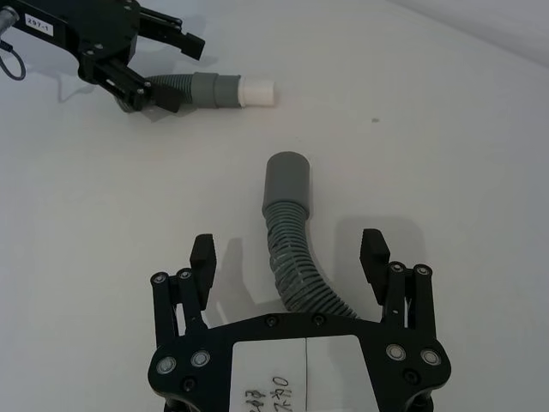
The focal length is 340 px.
Give the depth of the plain cuff at 286,179 relative to the camera. Use inches. No need to be exact. 7in
How much distance separates the camera from the point at 26,367 in inches? No need to be exact. 7in
Which object lies further away from the lens, the point at 503,56 or the point at 55,354? the point at 503,56
Depth-wise, the point at 334,339 or the point at 271,227: which comes first? the point at 334,339
Give the depth of the point at 277,113 relative to the camera. Use inches. No need to be exact. 10in
Can you estimate how far the point at 354,227 is from the plain cuff at 286,179 in inches? No need to be exact. 2in
Depth of the point at 354,227 from the viewer in inches? No need to be exact. 8in
